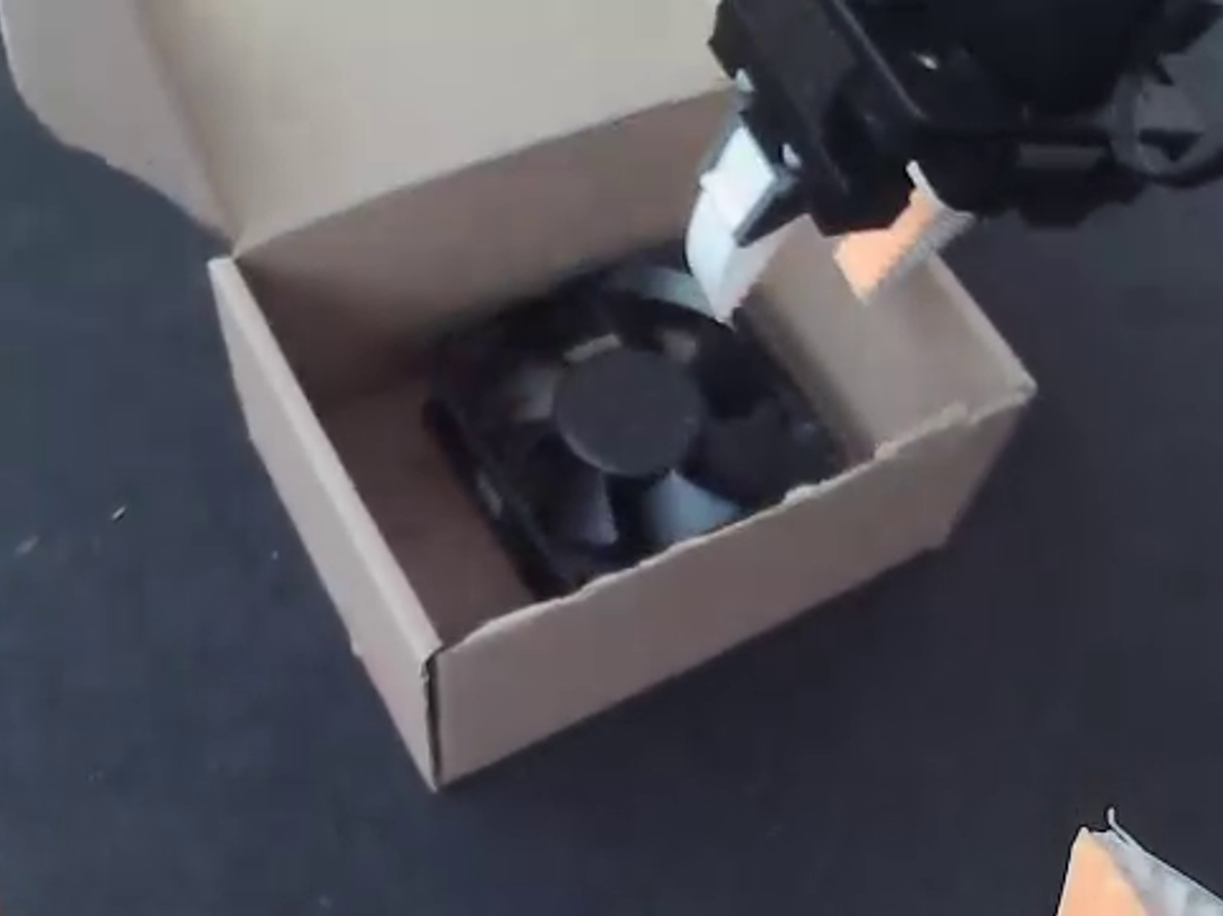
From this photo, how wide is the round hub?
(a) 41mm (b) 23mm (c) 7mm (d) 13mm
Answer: a
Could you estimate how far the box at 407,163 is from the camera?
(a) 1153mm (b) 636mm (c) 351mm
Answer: c
